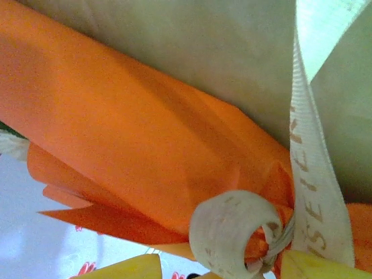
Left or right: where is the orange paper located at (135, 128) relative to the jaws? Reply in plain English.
That's left.
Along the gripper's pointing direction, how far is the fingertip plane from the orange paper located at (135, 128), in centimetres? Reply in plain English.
3.8 cm from the fingertips.
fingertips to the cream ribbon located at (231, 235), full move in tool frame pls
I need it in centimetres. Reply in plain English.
Should be 0.4 cm to the right, 1.1 cm up and 0.3 cm forward.
